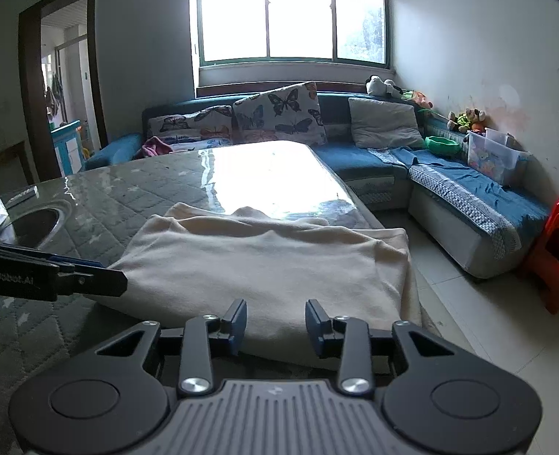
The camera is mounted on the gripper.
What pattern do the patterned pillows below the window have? They have dark butterfly-like shapes on a light background.
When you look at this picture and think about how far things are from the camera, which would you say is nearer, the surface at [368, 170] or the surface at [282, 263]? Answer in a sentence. Of the two, the surface at [368, 170] and the surface at [282, 263], the one nearest the camera is the surface at [282, 263].
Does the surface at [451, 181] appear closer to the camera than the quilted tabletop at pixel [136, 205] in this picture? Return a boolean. false
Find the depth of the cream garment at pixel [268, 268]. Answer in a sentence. The depth of the cream garment at pixel [268, 268] is 9.0 inches.
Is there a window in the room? Yes, there is.
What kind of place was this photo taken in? It was taken indoors, in a room with a window and a long cushioned blue seat.
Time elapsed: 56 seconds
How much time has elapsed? 56 seconds
